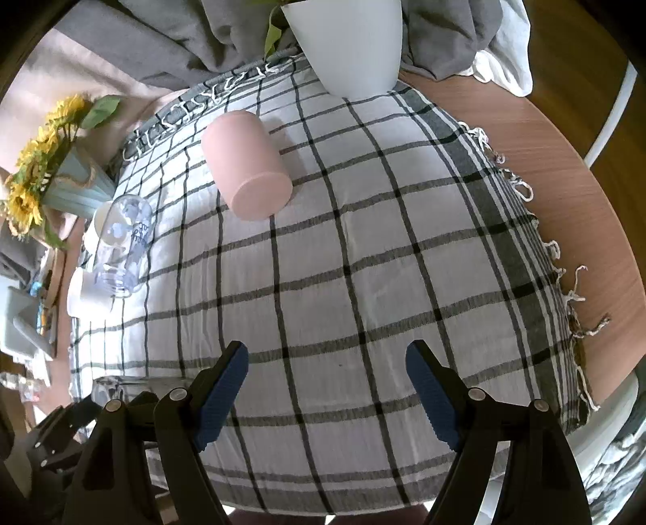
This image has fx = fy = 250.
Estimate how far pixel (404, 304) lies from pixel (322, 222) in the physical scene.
Approximately 9.6 cm.

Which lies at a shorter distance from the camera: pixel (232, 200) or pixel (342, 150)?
Pixel (232, 200).

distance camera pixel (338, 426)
Approximately 15.4 cm.

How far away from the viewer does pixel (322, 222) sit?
Approximately 20.8 cm.

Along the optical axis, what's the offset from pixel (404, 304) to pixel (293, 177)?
Approximately 6.3 cm.

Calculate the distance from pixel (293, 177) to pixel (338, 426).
Approximately 22.4 cm.

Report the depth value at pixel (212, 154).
Approximately 19.8 cm.

